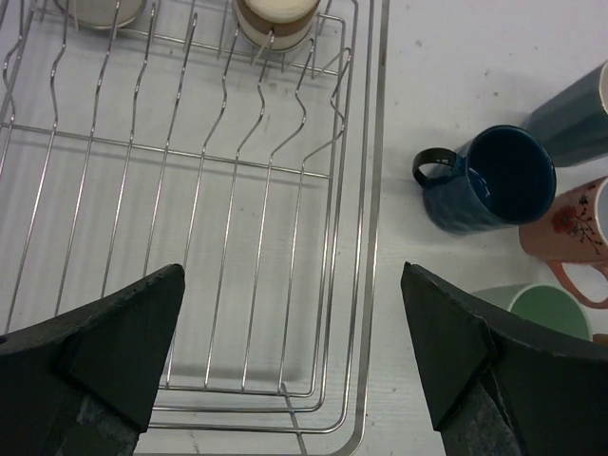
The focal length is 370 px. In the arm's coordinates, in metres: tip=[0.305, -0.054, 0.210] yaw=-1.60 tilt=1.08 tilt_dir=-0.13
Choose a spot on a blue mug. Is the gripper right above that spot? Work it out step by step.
Blue mug: pixel (492, 184)
Going straight down, the gripper lands at: (256, 306)
Gap right in the picture ≈ 0.237 m
Gap up in the picture ≈ 0.125 m
Picture right, in the arm's axes = (cos(yaw), sin(yaw)) = (cos(-1.60), sin(-1.60)) = (-0.029, -1.000)
Picture up, in the arm's axes = (-sin(yaw), cos(yaw)) = (1.000, -0.029)
Move = gap right × picture right + gap up × picture up = 0.237 × (-0.029, -1.000) + 0.125 × (1.000, -0.029) = (0.118, -0.241) m
Target = tip + move = (0.305, -0.054) + (0.118, -0.241) = (0.423, -0.295) m
Length of the move = √(0.118² + (-0.241)²) = 0.268 m
Lined up (within 0.02 m)? 0.268 ≥ 0.02, so no
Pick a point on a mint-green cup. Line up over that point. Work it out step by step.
Mint-green cup: pixel (545, 304)
Going straight down, the gripper lands at: (256, 306)
Gap right in the picture ≈ 0.232 m
Gap up in the picture ≈ 0.001 m
Picture right, in the arm's axes = (cos(yaw), sin(yaw)) = (cos(-1.60), sin(-1.60)) = (-0.029, -1.000)
Picture up, in the arm's axes = (-sin(yaw), cos(yaw)) = (1.000, -0.029)
Move = gap right × picture right + gap up × picture up = 0.232 × (-0.029, -1.000) + 0.001 × (1.000, -0.029) = (-0.006, -0.232) m
Target = tip + move = (0.305, -0.054) + (-0.006, -0.232) = (0.299, -0.286) m
Length of the move = √((-0.006)² + (-0.232)²) = 0.232 m
Lined up before the move (within 0.02 m)? 0.232 ≥ 0.02, so no
